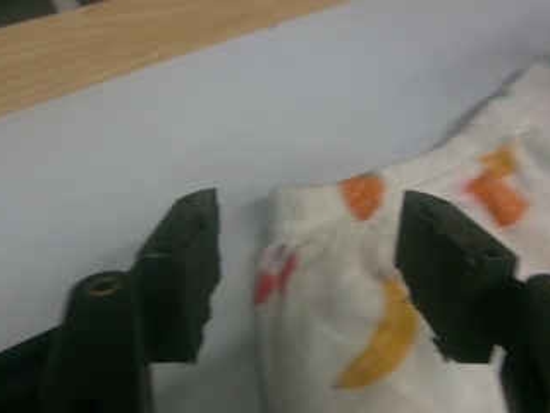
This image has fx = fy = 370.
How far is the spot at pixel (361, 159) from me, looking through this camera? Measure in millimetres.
about 166 mm
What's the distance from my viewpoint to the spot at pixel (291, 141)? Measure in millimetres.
about 168 mm
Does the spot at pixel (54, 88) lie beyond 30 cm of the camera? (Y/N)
N
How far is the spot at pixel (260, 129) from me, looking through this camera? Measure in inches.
about 6.7 in
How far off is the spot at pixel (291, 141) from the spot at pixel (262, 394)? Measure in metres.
about 0.103 m
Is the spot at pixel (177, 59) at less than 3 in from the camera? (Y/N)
N
